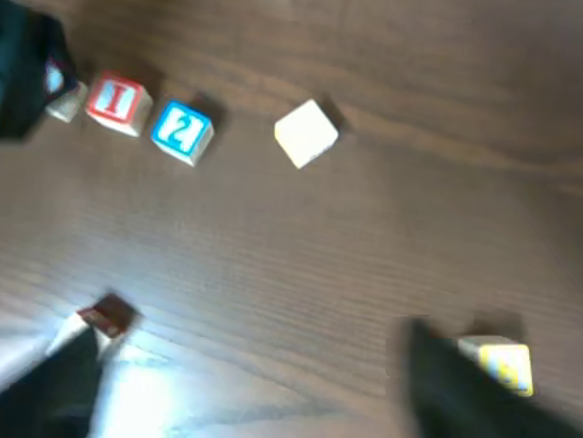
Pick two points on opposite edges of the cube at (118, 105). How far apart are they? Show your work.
Real span ~ 3.4 cm
Edge pixels: (110, 128), (128, 80)
Apparent span = sqrt((128 - 110)**2 + (128 - 80)**2) = 51 px
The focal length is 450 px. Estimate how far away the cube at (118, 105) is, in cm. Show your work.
Depth = focal length * real span / apparent span = 450 * 3.4 / 51 = 30.0 cm
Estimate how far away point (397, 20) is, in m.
0.33
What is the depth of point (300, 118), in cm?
29.3
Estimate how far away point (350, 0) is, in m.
0.34
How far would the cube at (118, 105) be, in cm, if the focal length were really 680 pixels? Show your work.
Depth = focal length * real span / apparent span = 680 * 3.4 / 51 = 45.3 cm
